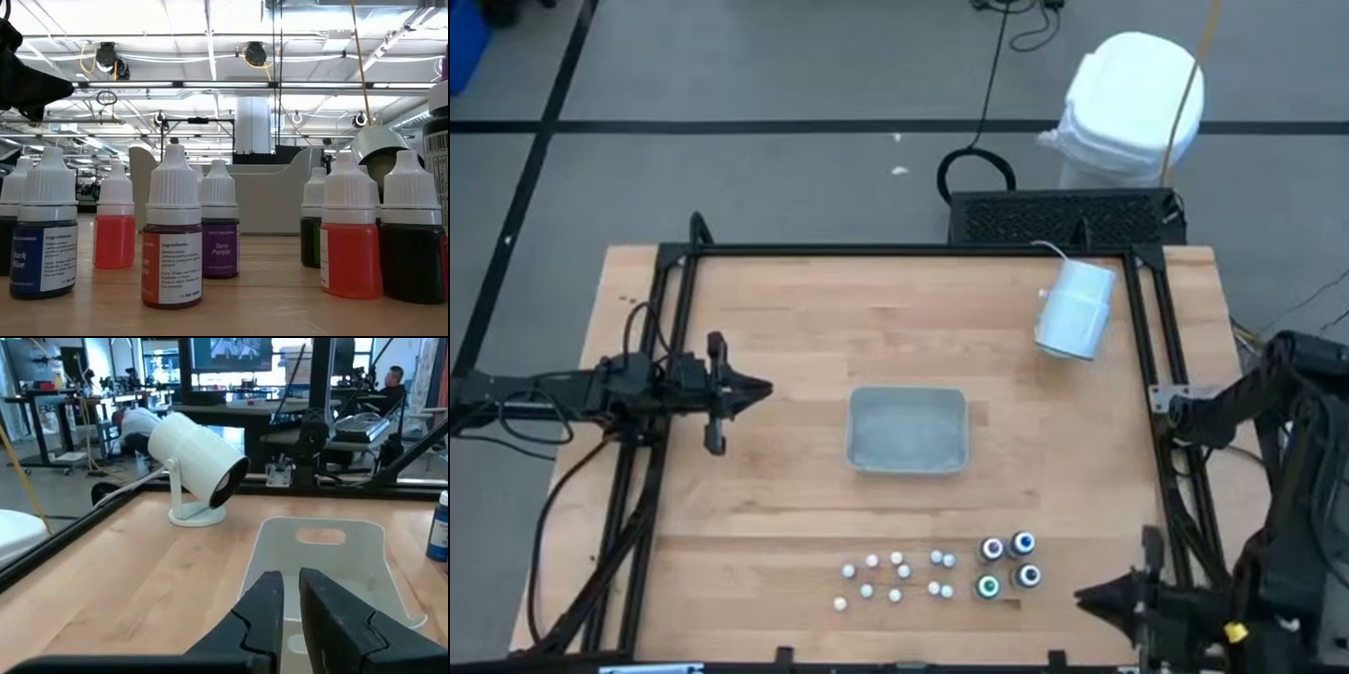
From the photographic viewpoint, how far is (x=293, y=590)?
1.322 feet

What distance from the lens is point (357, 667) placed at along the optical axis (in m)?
0.058

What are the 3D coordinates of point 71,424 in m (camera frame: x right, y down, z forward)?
(-1.690, -0.898, 4.030)

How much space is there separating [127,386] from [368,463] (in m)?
3.536

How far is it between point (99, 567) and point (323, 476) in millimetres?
502

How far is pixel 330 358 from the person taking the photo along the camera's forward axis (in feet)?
2.142

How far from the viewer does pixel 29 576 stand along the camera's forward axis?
46.8 centimetres

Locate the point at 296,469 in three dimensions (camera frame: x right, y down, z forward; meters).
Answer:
(0.158, -0.078, 0.744)

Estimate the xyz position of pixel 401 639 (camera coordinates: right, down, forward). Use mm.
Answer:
(32, 24, 59)

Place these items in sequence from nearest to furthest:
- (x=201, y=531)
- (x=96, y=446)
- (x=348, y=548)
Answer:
(x=348, y=548)
(x=201, y=531)
(x=96, y=446)

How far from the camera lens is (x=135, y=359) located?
392.9cm

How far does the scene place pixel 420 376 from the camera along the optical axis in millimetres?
3565

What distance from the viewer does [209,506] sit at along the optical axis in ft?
1.919

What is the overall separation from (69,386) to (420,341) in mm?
3649

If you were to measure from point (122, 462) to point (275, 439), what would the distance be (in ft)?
10.116

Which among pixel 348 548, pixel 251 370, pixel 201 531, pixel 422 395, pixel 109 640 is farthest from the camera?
pixel 422 395

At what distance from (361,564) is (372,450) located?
23.80 inches

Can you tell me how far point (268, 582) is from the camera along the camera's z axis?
0.092m

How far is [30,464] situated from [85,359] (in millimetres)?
1289

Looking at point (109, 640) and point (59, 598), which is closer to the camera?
point (109, 640)

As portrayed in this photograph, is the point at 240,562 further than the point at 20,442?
No

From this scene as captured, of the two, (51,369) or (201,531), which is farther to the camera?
(51,369)

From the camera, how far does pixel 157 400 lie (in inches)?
159.69
